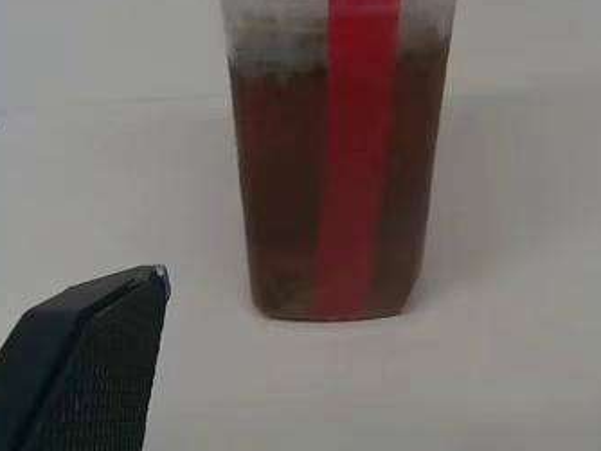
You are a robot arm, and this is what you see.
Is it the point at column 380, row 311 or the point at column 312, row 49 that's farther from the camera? The point at column 380, row 311
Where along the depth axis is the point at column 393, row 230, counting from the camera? 6.3 inches
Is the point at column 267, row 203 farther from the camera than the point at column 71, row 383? Yes
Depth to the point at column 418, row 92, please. 5.5 inches
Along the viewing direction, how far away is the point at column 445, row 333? 6.8 inches
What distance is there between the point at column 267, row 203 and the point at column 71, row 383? 3.5 inches
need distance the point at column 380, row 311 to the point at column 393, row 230 1.0 inches
